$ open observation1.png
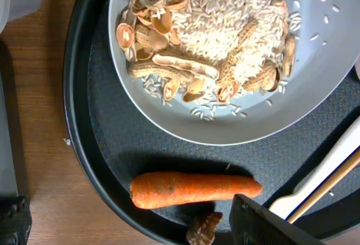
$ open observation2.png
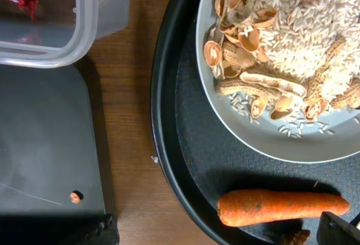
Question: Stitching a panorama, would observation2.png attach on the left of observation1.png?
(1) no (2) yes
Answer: 2

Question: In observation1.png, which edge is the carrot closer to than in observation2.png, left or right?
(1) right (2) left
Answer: 2

